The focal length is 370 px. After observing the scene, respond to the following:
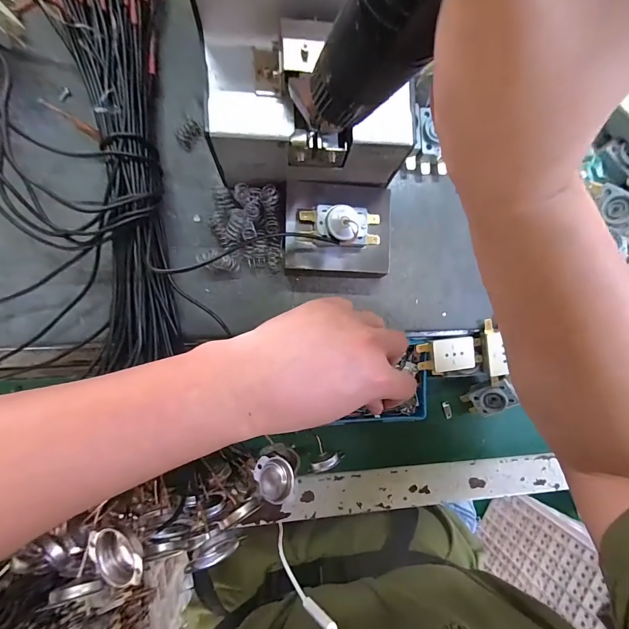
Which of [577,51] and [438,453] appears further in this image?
[438,453]

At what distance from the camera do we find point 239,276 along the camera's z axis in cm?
30.2

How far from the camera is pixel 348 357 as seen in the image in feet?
0.700

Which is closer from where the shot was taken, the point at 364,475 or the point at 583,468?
the point at 583,468

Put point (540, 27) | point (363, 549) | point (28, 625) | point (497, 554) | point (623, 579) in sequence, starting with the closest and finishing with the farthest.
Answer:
point (540, 27) < point (623, 579) < point (363, 549) < point (28, 625) < point (497, 554)

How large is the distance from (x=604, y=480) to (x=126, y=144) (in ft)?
1.246

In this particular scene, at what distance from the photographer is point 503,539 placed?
931mm

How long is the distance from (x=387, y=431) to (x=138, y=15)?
373mm

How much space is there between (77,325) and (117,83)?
0.171 m

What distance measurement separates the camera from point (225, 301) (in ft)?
0.977

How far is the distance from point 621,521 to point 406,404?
165 millimetres

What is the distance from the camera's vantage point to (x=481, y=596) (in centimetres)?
25.5

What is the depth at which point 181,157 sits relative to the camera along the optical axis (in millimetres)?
308

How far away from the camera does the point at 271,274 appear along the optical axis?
30.4cm

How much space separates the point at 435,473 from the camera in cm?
33.7

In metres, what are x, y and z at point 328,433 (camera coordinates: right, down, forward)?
(0.014, 0.111, 0.330)

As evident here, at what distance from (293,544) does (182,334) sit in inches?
8.56

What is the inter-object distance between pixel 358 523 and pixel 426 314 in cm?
20.8

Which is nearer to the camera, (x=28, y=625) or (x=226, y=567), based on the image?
(x=226, y=567)

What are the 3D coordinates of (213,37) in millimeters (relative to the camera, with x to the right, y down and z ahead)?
(-56, -157, 230)

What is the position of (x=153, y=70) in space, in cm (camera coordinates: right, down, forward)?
(-11.5, -17.6, 29.4)

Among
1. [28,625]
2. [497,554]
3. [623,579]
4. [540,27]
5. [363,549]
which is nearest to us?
[540,27]

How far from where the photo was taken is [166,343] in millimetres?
271
